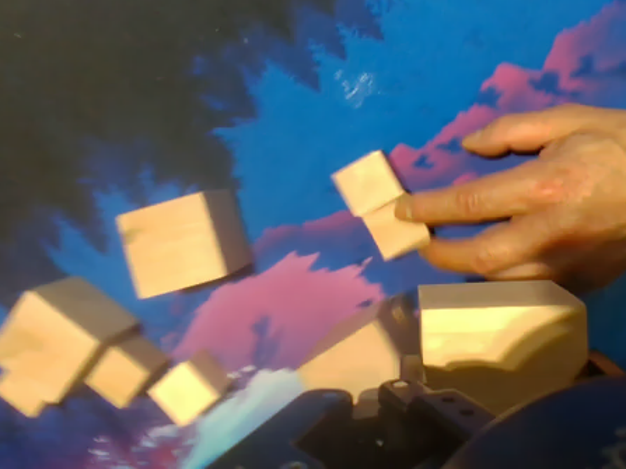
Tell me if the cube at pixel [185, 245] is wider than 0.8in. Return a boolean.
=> true
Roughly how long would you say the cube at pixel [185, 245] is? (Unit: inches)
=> 2.7
